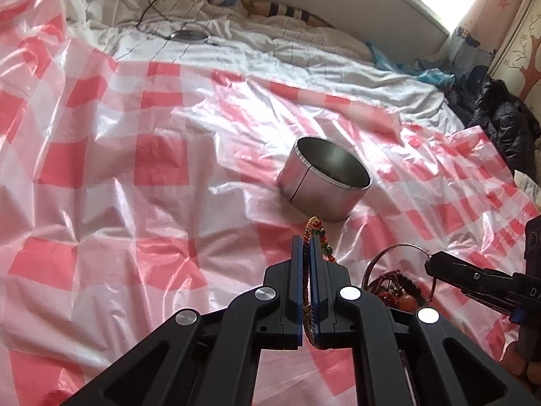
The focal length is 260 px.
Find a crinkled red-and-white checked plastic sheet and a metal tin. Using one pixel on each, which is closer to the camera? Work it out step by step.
Crinkled red-and-white checked plastic sheet: at (128, 201), depth ≈ 18.5 cm
Metal tin: at (322, 179), depth ≈ 24.8 cm
Depths: 18.5 < 24.8
Answer: crinkled red-and-white checked plastic sheet
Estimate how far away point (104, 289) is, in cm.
11.7
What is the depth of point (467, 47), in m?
1.042
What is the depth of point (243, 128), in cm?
32.5
